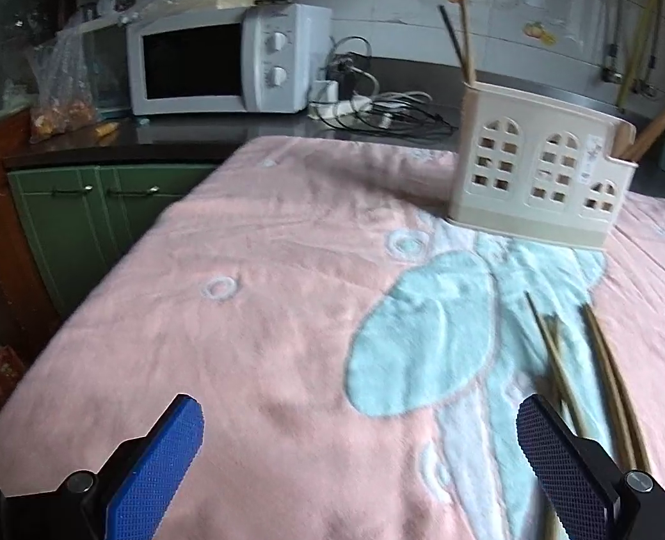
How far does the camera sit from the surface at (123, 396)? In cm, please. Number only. 20.7
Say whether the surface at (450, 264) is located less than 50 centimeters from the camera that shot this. Yes
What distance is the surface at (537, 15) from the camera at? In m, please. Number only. 0.823
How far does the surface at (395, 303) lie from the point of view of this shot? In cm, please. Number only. 28.4
